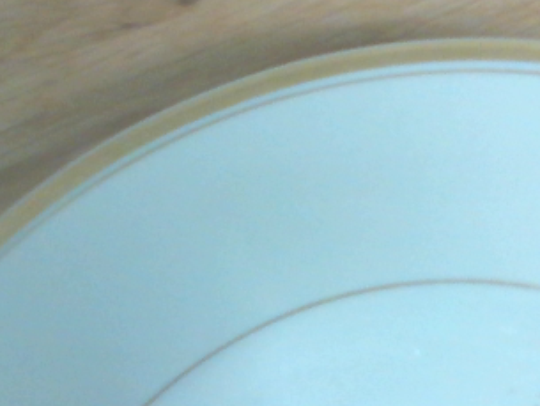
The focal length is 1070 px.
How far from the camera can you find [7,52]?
216 millimetres

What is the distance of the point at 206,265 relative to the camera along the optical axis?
0.656 feet

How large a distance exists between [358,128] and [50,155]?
0.203ft

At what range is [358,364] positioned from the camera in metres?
0.206

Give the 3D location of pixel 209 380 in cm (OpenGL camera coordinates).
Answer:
(-1.2, -3.4, -20.6)

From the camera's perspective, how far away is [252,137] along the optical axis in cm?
19.7

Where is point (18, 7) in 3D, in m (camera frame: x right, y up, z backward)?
(-0.050, 0.039, -0.217)

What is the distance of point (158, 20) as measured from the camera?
21.7cm

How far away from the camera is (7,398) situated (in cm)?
19.6

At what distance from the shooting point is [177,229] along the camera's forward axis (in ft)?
0.650

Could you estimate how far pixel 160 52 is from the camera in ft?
0.709

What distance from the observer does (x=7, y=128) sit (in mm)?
214

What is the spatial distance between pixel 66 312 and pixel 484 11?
10.1 centimetres

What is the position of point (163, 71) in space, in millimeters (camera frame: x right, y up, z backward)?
(-21, 26, -215)
